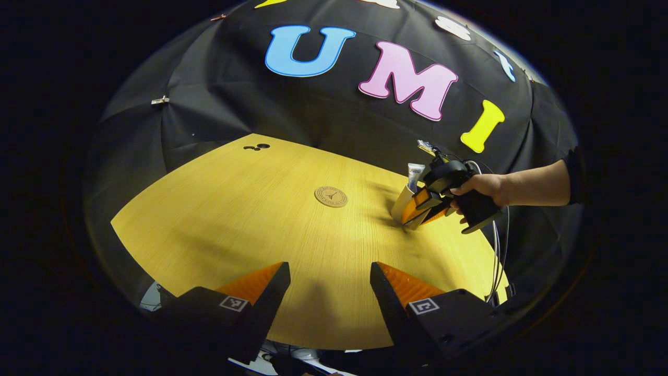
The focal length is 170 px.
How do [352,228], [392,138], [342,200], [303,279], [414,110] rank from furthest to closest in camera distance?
[392,138]
[414,110]
[342,200]
[352,228]
[303,279]

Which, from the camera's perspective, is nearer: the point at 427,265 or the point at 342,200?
the point at 427,265

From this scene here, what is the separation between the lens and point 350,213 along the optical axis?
15.72 inches

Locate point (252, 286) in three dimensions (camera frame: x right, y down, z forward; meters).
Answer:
(-0.060, 0.078, 0.094)

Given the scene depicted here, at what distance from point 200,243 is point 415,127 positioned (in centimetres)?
76.8

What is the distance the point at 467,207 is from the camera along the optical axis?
0.235 meters

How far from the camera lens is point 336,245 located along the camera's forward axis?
0.984 ft

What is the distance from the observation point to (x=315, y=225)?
330 millimetres

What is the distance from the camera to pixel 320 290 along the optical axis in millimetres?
209

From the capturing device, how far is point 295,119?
0.606 meters

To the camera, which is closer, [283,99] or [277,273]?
[277,273]

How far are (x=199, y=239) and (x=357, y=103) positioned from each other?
0.653m

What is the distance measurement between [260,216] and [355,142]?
513mm

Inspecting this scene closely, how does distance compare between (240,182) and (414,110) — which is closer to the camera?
(240,182)

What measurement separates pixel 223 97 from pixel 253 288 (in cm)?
78.3

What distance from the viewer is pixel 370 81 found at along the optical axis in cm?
46.3

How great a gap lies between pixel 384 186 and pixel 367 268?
15.50 inches

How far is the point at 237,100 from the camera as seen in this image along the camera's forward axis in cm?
51.5

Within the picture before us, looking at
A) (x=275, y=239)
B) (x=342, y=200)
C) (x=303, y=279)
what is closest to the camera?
(x=303, y=279)

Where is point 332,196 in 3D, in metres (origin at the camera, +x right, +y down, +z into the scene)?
(-0.006, 0.011, 0.442)

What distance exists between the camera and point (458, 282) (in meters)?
0.250

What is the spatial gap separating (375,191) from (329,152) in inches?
11.85

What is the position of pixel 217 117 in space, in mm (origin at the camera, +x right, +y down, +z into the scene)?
(-516, -375, 537)
